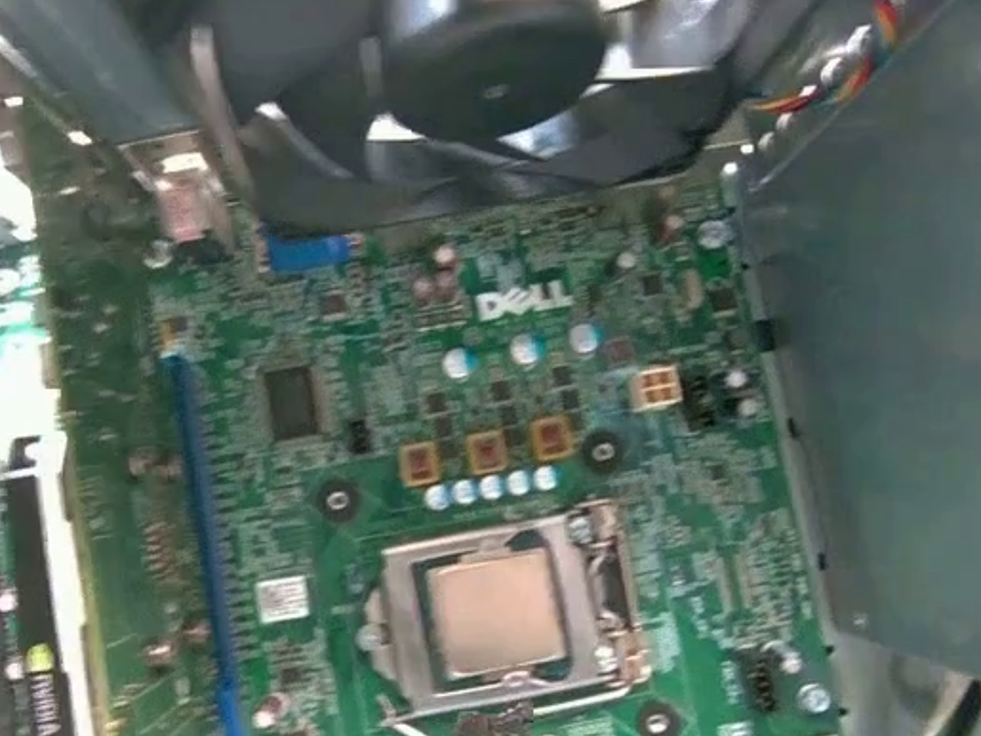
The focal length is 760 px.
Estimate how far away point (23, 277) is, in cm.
21.5
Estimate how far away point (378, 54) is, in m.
0.112
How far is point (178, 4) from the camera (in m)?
0.102
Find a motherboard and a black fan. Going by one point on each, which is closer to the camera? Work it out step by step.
Motherboard: pixel (393, 481), depth ≈ 21.1 cm
Black fan: pixel (376, 94), depth ≈ 12.0 cm
Comparison: 12.0 < 21.1
Closer to the camera: black fan
